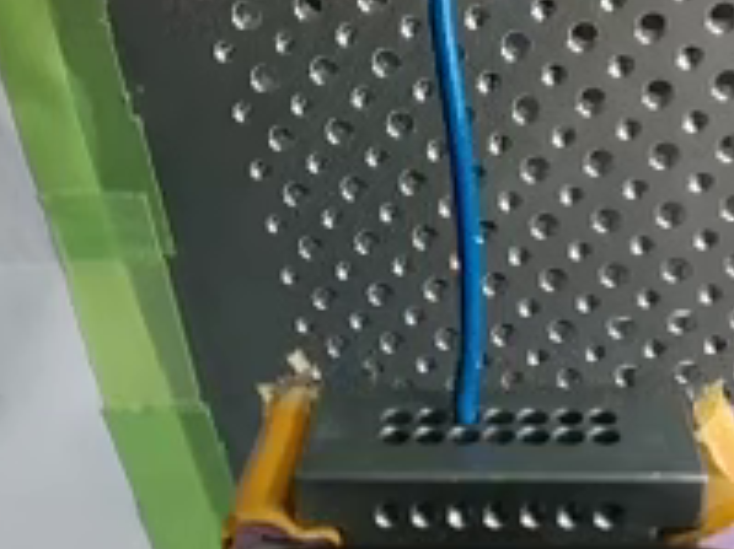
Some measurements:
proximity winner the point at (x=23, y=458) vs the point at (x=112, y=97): point at (x=112, y=97)
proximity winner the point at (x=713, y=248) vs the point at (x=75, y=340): point at (x=713, y=248)
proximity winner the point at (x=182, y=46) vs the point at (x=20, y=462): point at (x=182, y=46)
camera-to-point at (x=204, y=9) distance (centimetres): 34
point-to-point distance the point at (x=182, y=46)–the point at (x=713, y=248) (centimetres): 18
